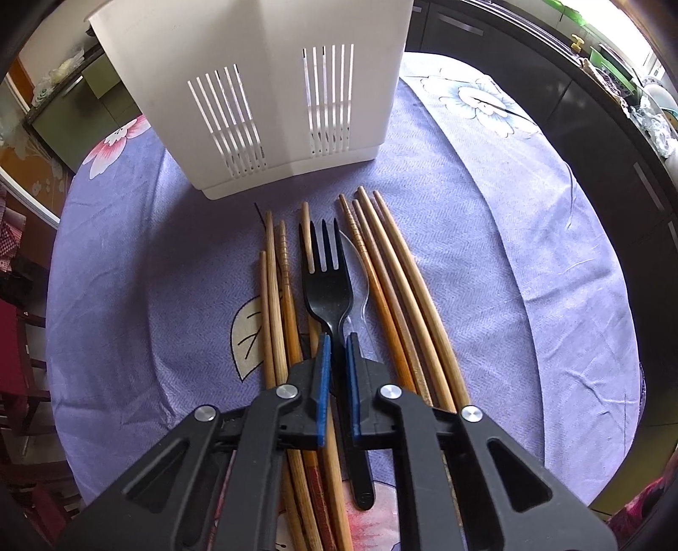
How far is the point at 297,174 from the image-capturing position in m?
0.168

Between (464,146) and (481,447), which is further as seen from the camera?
(464,146)

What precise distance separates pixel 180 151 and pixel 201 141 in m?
0.014

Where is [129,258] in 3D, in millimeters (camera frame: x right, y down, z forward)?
(-159, -15, 153)

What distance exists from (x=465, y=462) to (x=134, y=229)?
24.3 cm

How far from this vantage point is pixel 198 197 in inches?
6.59

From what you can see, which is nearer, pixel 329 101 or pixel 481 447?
pixel 481 447

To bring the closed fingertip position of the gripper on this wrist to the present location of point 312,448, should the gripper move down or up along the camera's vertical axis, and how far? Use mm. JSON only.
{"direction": "down", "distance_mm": 17}

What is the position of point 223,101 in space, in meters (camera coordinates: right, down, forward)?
(-0.054, -0.084, 0.095)

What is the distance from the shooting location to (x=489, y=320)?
0.461ft

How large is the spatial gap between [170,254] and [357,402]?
15.4 centimetres

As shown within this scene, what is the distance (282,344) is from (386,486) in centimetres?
10.3

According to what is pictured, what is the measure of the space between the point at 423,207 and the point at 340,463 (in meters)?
0.166

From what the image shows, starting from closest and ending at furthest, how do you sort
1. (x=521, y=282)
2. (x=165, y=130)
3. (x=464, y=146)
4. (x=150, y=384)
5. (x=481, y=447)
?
(x=481, y=447) → (x=165, y=130) → (x=150, y=384) → (x=521, y=282) → (x=464, y=146)

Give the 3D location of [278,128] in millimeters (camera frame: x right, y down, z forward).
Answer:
(-32, -82, 124)

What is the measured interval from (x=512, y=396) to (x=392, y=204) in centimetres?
14.9

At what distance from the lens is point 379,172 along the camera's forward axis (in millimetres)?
172

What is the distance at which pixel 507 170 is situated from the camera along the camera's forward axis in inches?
7.03

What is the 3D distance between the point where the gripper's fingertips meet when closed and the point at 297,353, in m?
0.021

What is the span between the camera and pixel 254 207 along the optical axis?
164 millimetres

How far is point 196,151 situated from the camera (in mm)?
119

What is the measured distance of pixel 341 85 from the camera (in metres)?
0.107

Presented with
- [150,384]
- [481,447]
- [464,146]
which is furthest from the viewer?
[464,146]

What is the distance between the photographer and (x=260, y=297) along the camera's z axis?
5.58 inches

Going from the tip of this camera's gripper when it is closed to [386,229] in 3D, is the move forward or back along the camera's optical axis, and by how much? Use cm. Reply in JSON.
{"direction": "forward", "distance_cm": 2.7}

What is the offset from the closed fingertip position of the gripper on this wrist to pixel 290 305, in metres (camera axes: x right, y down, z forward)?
(-0.025, -0.020, 0.010)

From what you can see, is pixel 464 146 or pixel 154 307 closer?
pixel 154 307
